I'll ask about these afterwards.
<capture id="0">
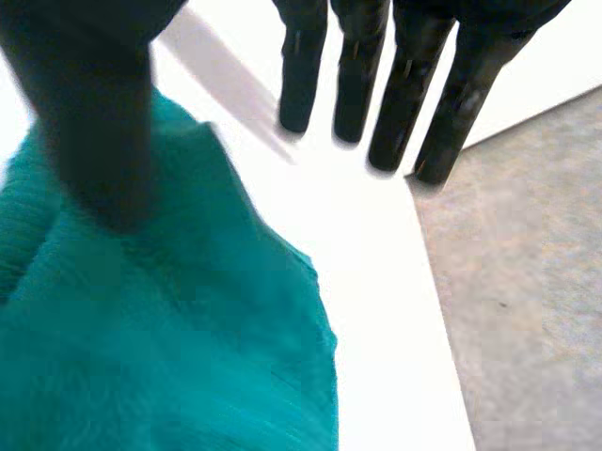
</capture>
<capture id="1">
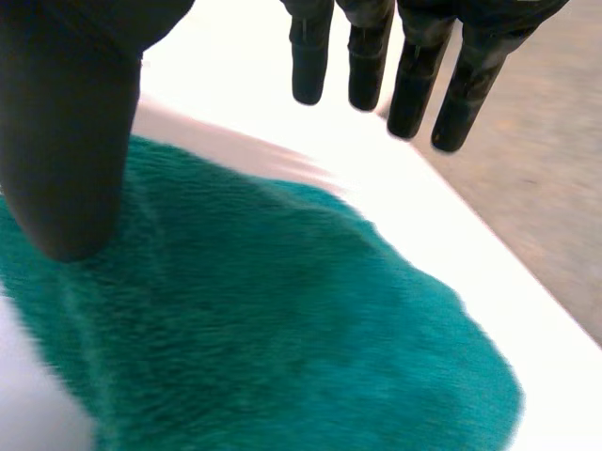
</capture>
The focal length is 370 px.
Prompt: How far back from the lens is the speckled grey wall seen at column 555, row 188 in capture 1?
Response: approximately 580mm

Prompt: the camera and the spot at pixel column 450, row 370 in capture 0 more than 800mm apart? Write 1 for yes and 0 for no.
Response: 0

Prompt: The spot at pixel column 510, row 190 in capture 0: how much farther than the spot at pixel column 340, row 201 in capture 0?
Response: approximately 241mm

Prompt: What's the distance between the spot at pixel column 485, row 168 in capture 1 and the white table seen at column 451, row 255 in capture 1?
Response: approximately 304mm

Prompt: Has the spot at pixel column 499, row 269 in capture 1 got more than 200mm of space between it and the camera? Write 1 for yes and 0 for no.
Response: 1

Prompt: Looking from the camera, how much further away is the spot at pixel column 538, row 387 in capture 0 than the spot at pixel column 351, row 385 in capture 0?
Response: approximately 208mm

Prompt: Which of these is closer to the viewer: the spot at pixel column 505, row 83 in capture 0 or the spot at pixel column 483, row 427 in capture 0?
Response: the spot at pixel column 483, row 427 in capture 0

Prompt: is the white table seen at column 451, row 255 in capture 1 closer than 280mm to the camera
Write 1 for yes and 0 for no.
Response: 0

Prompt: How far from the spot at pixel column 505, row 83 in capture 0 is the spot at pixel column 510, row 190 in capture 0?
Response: approximately 209mm

